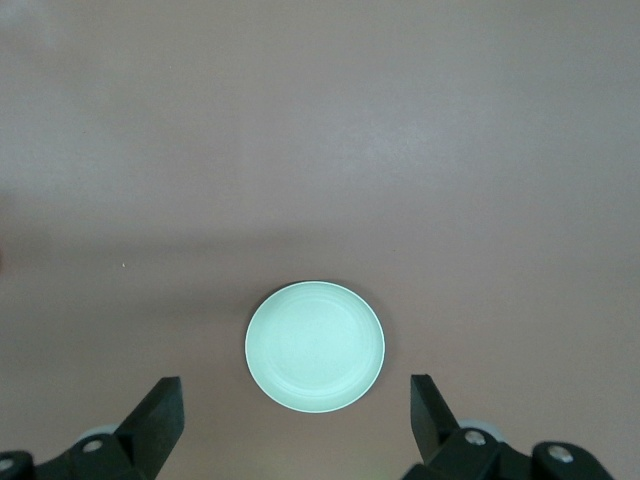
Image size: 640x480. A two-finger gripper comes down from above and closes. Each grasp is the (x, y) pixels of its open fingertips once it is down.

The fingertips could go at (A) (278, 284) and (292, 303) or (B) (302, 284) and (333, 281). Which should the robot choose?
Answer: A

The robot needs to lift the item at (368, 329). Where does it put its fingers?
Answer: [[308, 379], [314, 418]]

